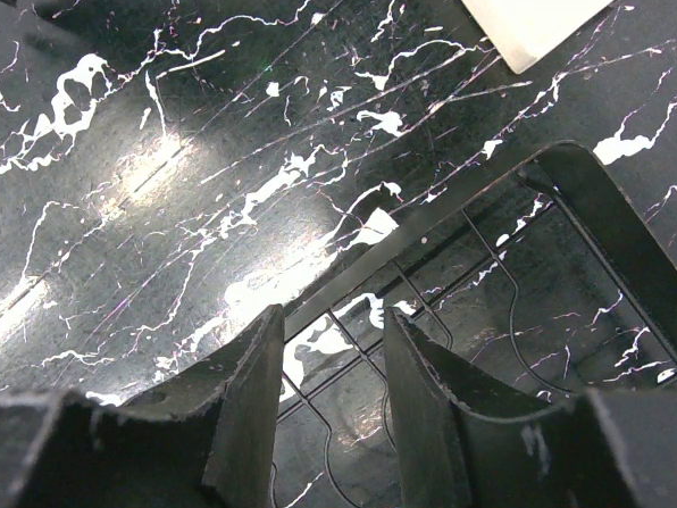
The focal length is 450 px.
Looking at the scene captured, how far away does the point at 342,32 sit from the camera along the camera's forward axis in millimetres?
198

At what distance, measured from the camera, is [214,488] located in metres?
0.064

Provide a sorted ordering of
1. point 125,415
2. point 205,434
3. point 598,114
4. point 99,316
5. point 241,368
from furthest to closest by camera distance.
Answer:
point 99,316
point 598,114
point 241,368
point 205,434
point 125,415

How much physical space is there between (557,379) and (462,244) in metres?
0.082

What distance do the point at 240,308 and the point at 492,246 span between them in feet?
0.418

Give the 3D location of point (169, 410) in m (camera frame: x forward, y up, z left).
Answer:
(0.067, -0.024, 0.026)

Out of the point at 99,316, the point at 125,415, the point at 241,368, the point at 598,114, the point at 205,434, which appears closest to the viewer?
the point at 125,415

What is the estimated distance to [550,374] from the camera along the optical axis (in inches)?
8.49

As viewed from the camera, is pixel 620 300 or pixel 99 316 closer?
pixel 620 300

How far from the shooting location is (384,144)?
0.205m

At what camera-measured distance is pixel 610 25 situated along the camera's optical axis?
0.611 ft

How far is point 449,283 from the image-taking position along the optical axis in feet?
0.699

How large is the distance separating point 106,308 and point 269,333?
0.521 feet

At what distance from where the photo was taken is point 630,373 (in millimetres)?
212

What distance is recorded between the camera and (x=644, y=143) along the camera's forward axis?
193 mm

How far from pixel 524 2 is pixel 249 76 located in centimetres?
12.1

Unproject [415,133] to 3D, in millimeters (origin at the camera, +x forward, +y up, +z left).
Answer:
(203, 55, -35)

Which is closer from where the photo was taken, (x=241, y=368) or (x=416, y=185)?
(x=241, y=368)

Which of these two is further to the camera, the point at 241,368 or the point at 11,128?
the point at 11,128

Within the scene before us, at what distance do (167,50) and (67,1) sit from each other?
0.175ft

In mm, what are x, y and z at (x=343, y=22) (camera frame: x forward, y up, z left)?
(197, 103, -2)

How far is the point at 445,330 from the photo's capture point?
0.196 m

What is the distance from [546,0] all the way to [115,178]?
0.211 metres
